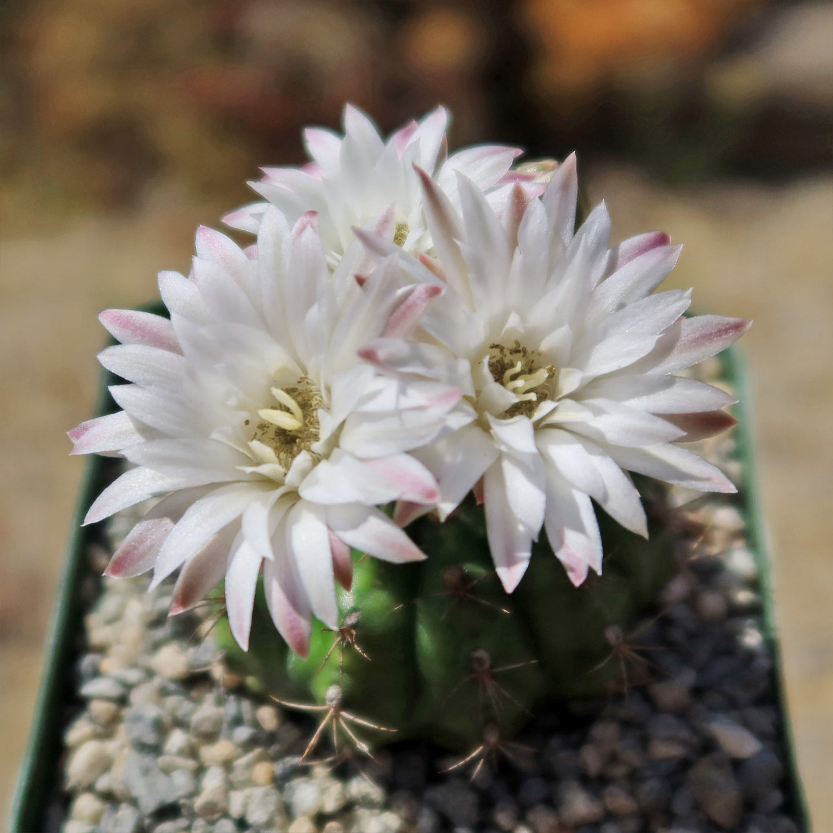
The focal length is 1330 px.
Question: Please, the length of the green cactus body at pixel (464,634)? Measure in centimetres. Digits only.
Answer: 4.8

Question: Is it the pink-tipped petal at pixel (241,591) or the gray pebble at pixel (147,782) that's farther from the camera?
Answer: gray pebble

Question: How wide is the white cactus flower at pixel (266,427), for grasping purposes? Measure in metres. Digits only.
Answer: 0.043

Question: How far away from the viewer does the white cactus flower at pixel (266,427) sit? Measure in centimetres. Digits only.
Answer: 14.1

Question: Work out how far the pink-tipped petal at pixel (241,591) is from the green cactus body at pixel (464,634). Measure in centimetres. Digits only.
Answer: 2.8

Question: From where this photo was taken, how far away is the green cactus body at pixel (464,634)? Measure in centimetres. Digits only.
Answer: 14.3

